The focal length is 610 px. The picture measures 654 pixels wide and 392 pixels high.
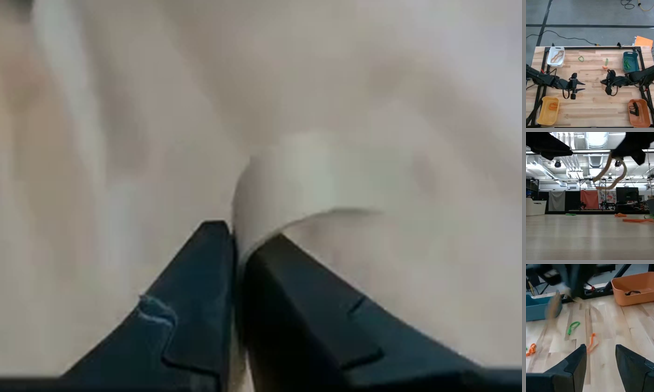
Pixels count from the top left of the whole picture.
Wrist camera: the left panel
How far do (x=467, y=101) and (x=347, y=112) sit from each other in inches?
2.68

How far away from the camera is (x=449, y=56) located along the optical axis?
38.9 centimetres

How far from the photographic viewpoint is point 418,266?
311 mm

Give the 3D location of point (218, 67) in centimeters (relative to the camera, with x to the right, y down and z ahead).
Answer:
(-2.9, -8.7, 40.8)

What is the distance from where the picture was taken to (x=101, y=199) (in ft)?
1.165

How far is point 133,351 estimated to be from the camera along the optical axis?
6.2cm

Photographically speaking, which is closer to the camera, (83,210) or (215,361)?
(215,361)

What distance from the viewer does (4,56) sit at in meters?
0.446

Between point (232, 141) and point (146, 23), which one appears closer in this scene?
point (232, 141)

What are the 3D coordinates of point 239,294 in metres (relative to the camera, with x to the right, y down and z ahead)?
(-0.004, 0.015, 0.094)

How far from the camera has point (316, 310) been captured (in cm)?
7.4

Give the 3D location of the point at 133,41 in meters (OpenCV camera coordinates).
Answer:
(-0.095, -0.114, 0.436)

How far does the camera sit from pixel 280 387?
81 millimetres

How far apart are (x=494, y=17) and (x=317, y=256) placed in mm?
208

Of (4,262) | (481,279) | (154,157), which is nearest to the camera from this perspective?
(481,279)

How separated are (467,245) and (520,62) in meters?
0.134

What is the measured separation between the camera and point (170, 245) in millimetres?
331

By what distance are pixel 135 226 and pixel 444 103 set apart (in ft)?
0.637

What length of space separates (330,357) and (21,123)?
382mm

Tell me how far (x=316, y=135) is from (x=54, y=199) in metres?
0.162

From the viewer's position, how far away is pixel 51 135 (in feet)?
1.280

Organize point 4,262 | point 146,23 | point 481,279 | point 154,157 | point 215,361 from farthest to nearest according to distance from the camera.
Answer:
1. point 146,23
2. point 154,157
3. point 4,262
4. point 481,279
5. point 215,361

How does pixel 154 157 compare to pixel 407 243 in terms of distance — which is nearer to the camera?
pixel 407 243
